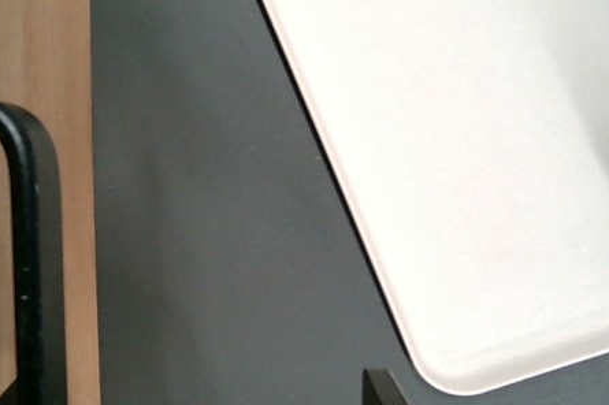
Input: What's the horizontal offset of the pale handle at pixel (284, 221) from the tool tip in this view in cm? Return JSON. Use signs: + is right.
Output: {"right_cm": null}
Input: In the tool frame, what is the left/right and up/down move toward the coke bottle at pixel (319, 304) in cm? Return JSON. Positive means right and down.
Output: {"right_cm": null, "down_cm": null}
